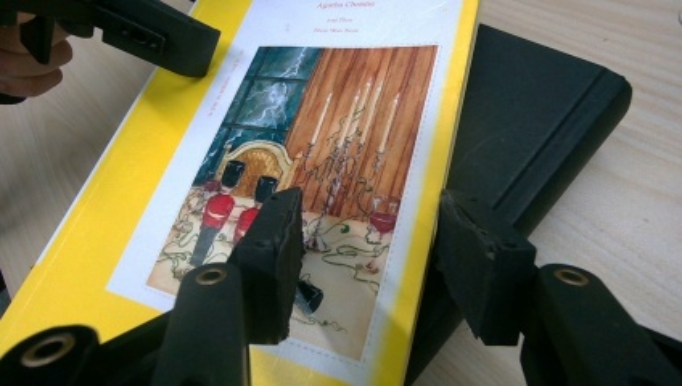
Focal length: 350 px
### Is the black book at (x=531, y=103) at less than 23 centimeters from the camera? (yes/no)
yes

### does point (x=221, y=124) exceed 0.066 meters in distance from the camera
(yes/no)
yes

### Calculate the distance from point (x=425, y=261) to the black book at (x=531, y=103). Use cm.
about 8.0 centimeters

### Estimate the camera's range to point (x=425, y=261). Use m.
about 0.089 meters

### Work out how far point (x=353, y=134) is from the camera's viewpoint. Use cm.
about 11.3 centimeters

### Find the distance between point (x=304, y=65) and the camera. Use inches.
about 5.6 inches

